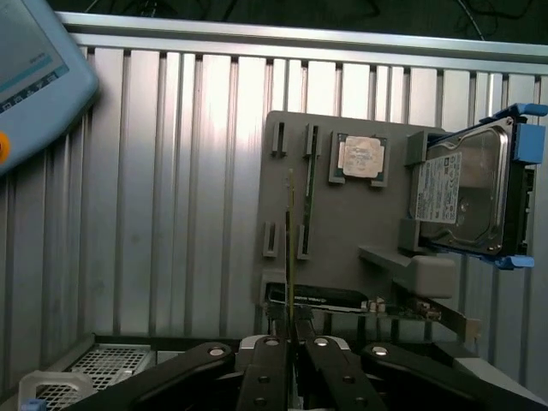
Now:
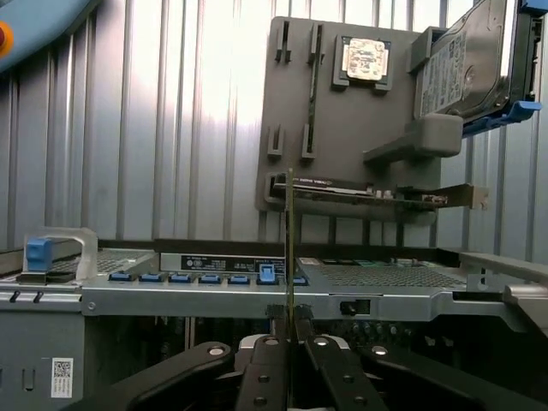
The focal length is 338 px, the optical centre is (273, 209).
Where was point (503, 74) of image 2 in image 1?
[495, 221]
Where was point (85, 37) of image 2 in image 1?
[81, 133]
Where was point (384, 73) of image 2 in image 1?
[380, 170]
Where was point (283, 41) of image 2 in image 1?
[279, 140]
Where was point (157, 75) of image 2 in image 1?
[153, 170]
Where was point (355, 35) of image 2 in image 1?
[351, 132]
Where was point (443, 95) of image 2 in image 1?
[438, 209]
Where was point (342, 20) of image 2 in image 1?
[338, 111]
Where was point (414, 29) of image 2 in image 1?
[411, 121]
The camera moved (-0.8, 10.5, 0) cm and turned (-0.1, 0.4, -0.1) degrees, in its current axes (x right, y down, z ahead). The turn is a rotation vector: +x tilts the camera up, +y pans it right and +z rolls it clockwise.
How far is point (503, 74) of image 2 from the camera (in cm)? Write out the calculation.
Same point in image 1: (495, 221)
Lens distortion: small
Corrected for the turn = (495, 221) rotated by (0.1, -0.4, 0.1) degrees = (492, 221)
Disparity in y = 221 − 74 = 147 px
Pixels from centre = 221 − 209 = 12 px
Depth = (focal length × move down − pixels from centre × move ahead) ÷ disparity = (338 × 10.5 − 12 × 0) ÷ 147 = (3549 − 0) ÷ 147 = 3549 ÷ 147 = 24.1 cm
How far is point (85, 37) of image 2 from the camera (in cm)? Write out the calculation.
Same point in image 1: (81, 133)
Lens distortion: small
Corrected for the turn = (81, 133) rotated by (0.1, -0.4, 0.1) degrees = (78, 132)
Disparity in y = 132 − 37 = 95 px
Pixels from centre = 132 − 209 = -77 px
Depth = (focal length × move down − pixels from centre × move ahead) ÷ disparity = (338 × 10.5 − (-77) × 0) ÷ 95 = (3549 − 0) ÷ 95 = 3549 ÷ 95 = 37.4 cm
